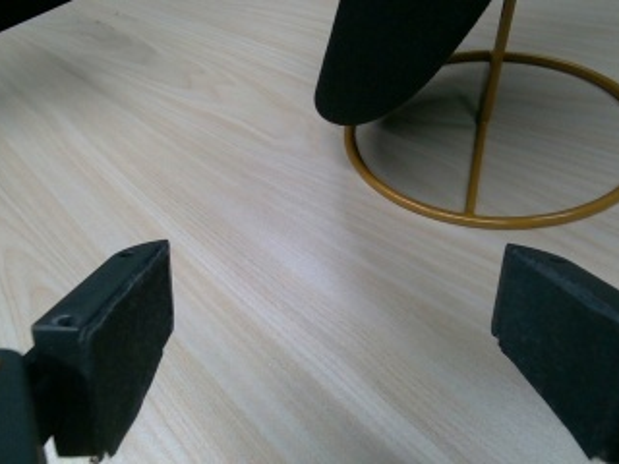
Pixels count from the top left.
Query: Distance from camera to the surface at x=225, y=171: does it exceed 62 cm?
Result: nope
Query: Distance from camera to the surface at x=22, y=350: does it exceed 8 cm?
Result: yep
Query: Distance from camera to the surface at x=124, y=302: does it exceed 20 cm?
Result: nope
